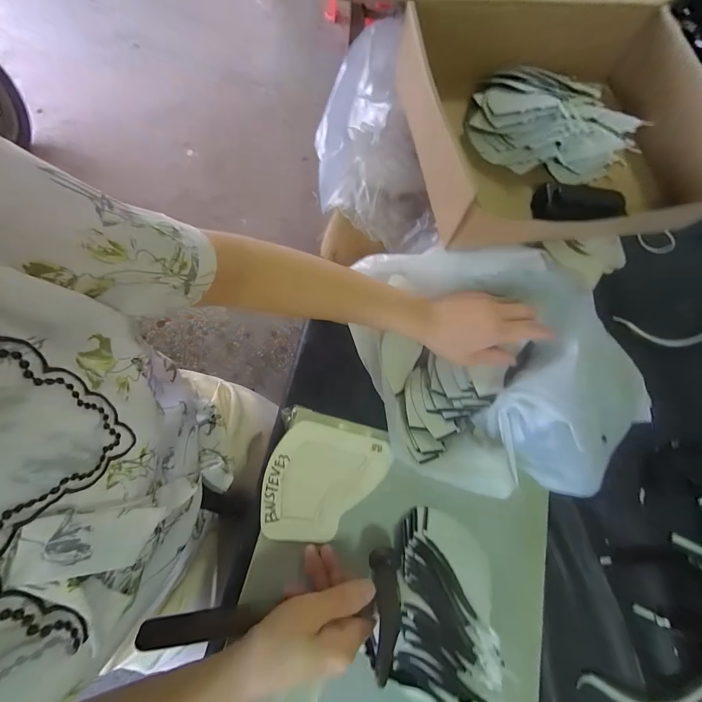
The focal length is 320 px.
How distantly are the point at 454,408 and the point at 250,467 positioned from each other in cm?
29.8

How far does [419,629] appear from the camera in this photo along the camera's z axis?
0.280m

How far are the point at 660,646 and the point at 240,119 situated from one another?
84.65 inches

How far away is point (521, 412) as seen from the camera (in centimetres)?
31.6

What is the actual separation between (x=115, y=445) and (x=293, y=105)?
1870mm

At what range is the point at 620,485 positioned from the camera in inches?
14.71

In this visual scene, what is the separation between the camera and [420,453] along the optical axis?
1.104ft

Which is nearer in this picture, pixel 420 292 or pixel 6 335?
pixel 6 335

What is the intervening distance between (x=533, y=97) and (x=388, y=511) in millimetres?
489

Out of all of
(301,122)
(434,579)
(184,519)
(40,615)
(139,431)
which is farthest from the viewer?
(301,122)

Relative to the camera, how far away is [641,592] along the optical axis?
1.122ft

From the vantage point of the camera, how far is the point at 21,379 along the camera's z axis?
0.556 ft

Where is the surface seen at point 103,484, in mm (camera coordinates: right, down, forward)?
(-159, 86, 206)

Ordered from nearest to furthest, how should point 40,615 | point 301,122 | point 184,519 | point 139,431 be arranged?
point 40,615
point 139,431
point 184,519
point 301,122

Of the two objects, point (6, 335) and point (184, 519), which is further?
point (184, 519)

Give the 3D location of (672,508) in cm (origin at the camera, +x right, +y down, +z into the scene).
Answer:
(36.7, 18.0, 36.6)

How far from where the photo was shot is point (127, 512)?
8.57 inches

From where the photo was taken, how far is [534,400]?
1.022ft

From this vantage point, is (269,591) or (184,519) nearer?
(269,591)

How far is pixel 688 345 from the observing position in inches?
16.75

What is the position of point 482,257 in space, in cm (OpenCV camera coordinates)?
(14.8, -10.5, 36.0)

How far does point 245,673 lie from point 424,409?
26.4 cm

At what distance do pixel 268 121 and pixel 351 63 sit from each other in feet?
4.550
